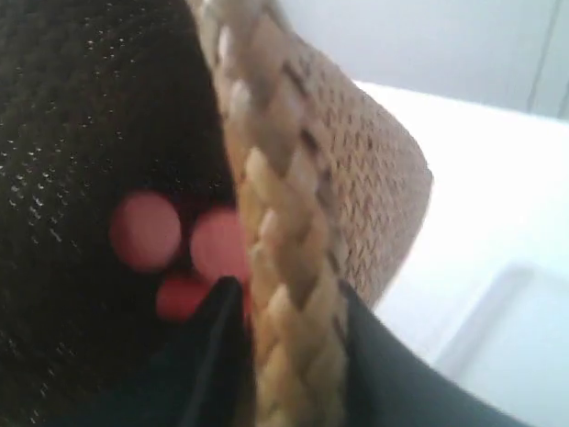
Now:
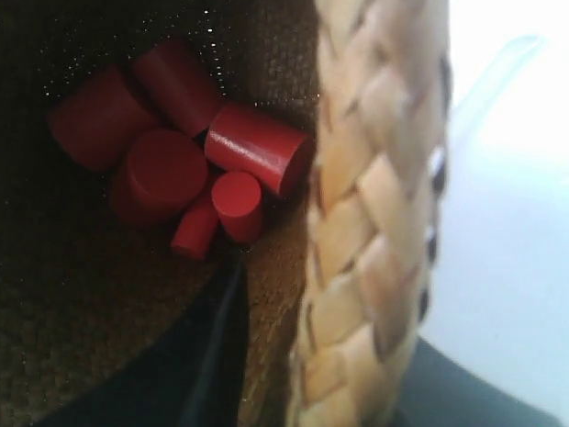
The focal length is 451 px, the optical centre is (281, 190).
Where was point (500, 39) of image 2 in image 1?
[503, 219]
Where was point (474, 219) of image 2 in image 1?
[506, 366]
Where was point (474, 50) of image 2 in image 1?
[484, 228]
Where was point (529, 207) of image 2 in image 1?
[554, 355]
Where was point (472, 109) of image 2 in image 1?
[489, 273]
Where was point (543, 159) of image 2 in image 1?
[558, 313]
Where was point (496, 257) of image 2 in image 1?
[532, 401]
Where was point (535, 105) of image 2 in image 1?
[542, 269]
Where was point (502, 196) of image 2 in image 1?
[528, 345]
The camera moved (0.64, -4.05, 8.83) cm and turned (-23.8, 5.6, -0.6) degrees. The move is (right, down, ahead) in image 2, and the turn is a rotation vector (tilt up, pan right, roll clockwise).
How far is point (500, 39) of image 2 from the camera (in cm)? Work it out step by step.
Match in image 1: (503, 219)
Lens distortion: small
Without the rotation = (503, 219) rotated by (23.8, -5.6, 0.6) degrees = (462, 30)
Shift in x = 462 - 500 = -38 px
Pixels from centre = 462 - 281 = 181 px
Depth = (focal length · move right - pixels from centre · move ahead) / shift = (451 · 0.64 - 181 · 8.83) / (-38) = (288.64 - 1598.23) / (-38) = -1309.59 / (-38) = 34.5 cm
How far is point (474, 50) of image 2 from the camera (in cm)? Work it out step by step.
Match in image 1: (484, 228)
Lens distortion: small
Without the rotation = (484, 228) rotated by (23.8, -5.6, 0.6) degrees = (442, 39)
Shift in x = 442 - 474 = -32 px
Pixels from centre = 442 - 281 = 161 px
Depth = (focal length · move right - pixels from centre · move ahead) / shift = (451 · 0.64 - 161 · 8.83) / (-32) = (288.64 - 1421.63) / (-32) = -1132.99 / (-32) = 35.4 cm
